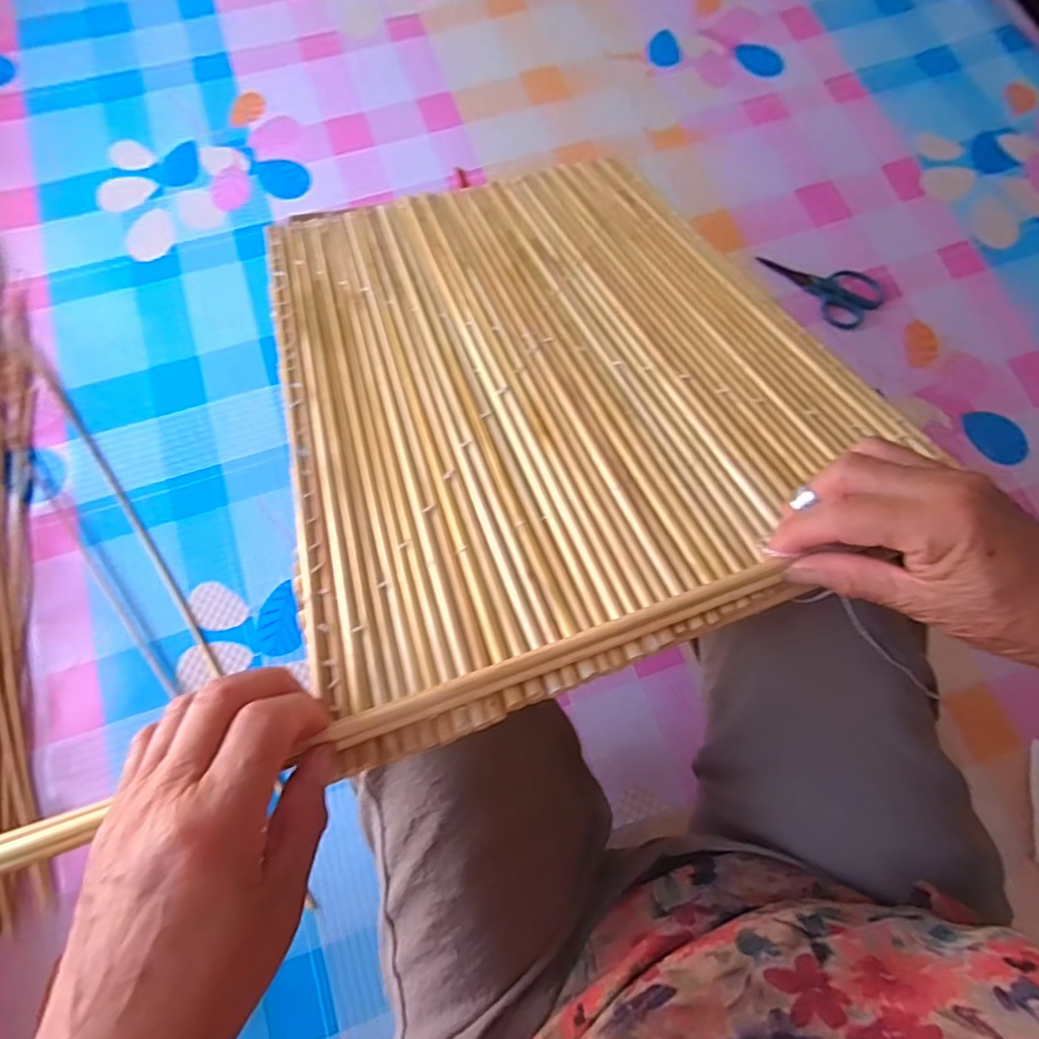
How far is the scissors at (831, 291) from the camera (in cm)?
82.8
